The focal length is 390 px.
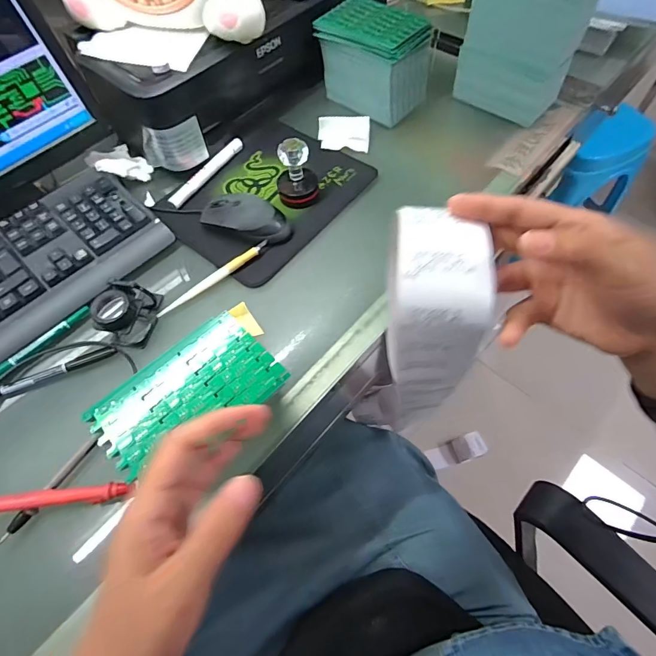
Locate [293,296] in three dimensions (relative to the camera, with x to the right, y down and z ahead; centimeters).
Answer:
(-4.4, -4.0, 50.0)

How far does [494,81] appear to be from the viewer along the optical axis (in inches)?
22.34

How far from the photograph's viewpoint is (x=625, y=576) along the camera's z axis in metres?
0.418

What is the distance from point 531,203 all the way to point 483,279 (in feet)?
0.189

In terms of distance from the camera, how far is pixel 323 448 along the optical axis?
24.88 inches

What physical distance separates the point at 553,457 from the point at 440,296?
2.984ft

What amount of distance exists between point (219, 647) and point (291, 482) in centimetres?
19.7

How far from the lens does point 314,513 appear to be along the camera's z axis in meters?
0.533

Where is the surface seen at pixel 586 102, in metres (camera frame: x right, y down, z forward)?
(0.394, -0.344, 0.598)

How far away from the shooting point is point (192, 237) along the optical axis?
495mm

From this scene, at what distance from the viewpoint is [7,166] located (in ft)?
1.471

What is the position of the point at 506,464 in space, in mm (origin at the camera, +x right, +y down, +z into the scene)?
(457, 350, 1006)

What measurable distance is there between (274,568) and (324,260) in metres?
0.394

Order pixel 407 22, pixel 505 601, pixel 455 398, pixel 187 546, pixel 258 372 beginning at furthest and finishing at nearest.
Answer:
pixel 455 398 → pixel 407 22 → pixel 505 601 → pixel 258 372 → pixel 187 546

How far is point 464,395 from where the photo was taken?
107.0 centimetres

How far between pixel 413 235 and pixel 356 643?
403 mm

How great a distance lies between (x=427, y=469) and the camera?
67.9 centimetres

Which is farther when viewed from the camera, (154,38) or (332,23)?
(332,23)

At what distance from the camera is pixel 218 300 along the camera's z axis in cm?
45.2

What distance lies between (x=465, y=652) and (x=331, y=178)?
514mm

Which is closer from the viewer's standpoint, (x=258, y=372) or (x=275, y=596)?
(x=258, y=372)

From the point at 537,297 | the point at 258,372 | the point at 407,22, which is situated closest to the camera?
the point at 537,297

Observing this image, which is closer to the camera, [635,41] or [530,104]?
[530,104]
